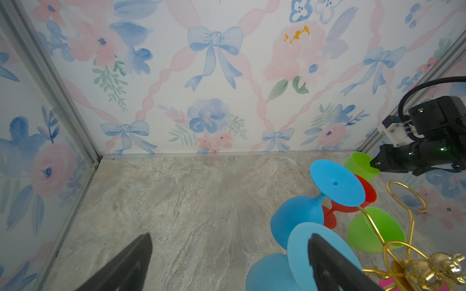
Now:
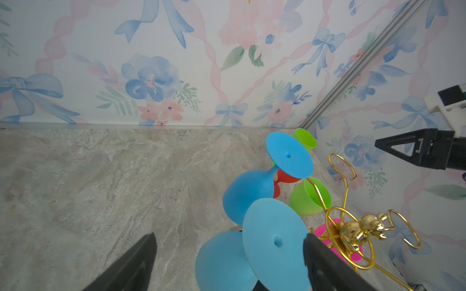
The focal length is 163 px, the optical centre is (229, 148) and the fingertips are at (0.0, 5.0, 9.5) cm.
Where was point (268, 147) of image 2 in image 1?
[312, 174]
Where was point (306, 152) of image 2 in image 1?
[356, 180]
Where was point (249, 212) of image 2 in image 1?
[291, 235]
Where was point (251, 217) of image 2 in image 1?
[294, 240]
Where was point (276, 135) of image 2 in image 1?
[321, 163]
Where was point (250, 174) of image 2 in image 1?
[297, 200]
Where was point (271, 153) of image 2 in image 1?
[315, 180]
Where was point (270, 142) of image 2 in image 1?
[314, 169]
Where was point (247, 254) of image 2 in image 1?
[293, 275]
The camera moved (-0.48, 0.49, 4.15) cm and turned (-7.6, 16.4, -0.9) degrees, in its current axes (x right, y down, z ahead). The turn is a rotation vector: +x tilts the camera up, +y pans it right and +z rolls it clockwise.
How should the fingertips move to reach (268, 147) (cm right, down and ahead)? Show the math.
Same point in image 1: (312, 174)
Lens distortion: small
With the camera's turn undone = (312, 174) rotated by (7.6, -16.4, 0.9) degrees = (259, 151)
Parallax in x = 259 − 268 = -9 px, too small to triangulate
Depth ≈ 21.9 cm
Right of the camera = (x − centre x) × depth / focal length = (268 − 229) × 21.9 / 163 = 5.2 cm
Down from the camera = (y − centre y) × depth / focal length = (147 − 148) × 21.9 / 163 = -0.1 cm
From the fingertips = (right, down, depth) − fingertips = (5.2, -0.1, 21.9) − (0.0, 5.0, 9.5) = (5.2, -5.1, 12.4) cm
Would closing now pinch that exact spot? no
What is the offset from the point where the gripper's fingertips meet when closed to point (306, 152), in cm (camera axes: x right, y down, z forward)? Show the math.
Same point in image 1: (356, 180)
Lens distortion: small
With the camera's turn undone = (356, 180) rotated by (7.6, -16.4, 0.9) degrees = (292, 156)
Parallax in x = 292 − 306 = -14 px
Pixels from centre = 292 − 229 = 63 px
Depth = (focal length × move right − pixels from centre × move ahead) / parallax = (163 × (-0.48) − 63 × 4.15) / (-14) = (-78.24 − 261.45) / (-14) = -339.69 / (-14) = 24.3 cm
Right of the camera = (x − centre x) × depth / focal length = (306 − 229) × 24.3 / 163 = 11.5 cm
Down from the camera = (y − centre y) × depth / focal length = (152 − 148) × 24.3 / 163 = 0.6 cm
From the fingertips = (right, down, depth) − fingertips = (11.5, 0.6, 24.3) − (0.0, 5.0, 9.5) = (11.5, -4.4, 14.8) cm
Would closing now pinch that exact spot? no
